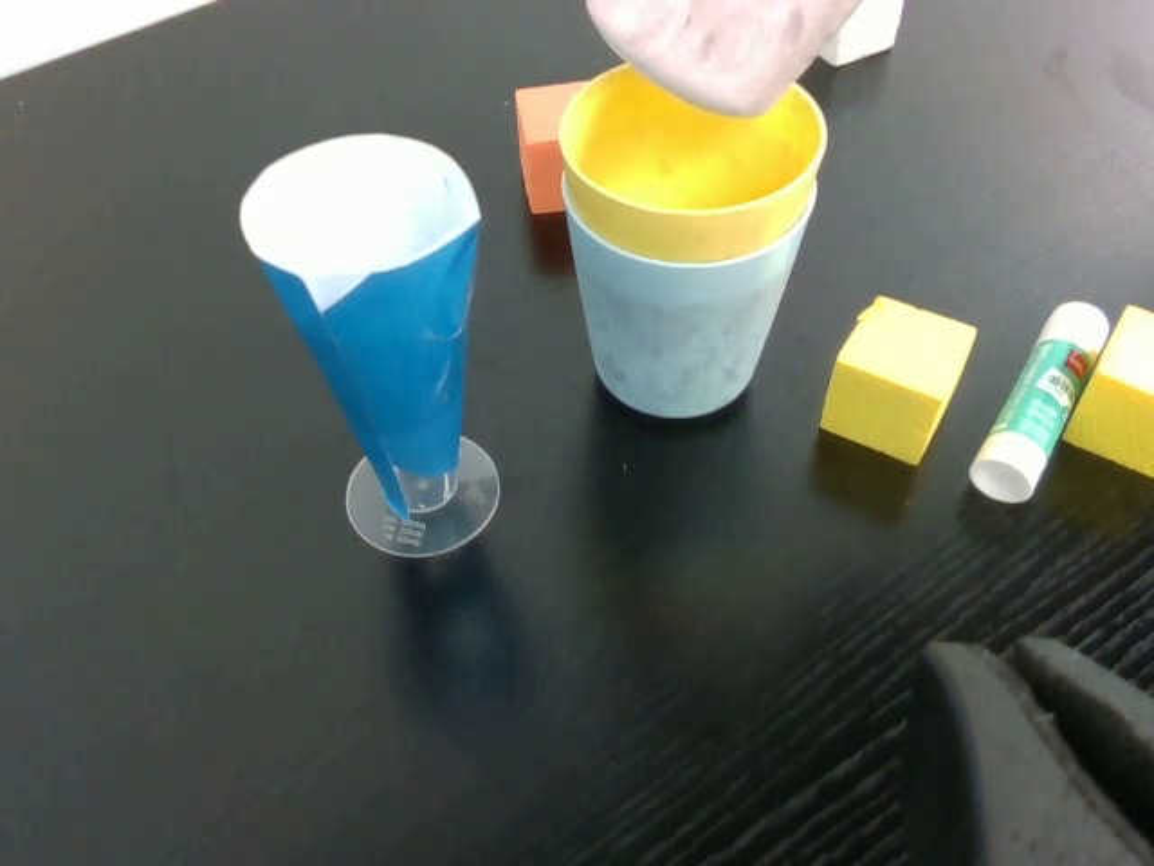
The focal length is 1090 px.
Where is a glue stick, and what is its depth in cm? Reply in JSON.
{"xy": [1034, 399], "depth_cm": 36.9}
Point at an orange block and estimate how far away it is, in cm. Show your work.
Pixel: (536, 145)
Opposite edges: (530, 210), (550, 85)
Size in pixels = √((550 − 530)² + (210 − 85)²) = 127 px
Physical size ≈ 5.0 cm
Distance from the camera = focal length × physical size ÷ size in pixels = 1090 × 5.0 ÷ 127 = 42.9 cm
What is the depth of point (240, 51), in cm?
55.2
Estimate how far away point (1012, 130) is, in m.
0.494
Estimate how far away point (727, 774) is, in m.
0.308
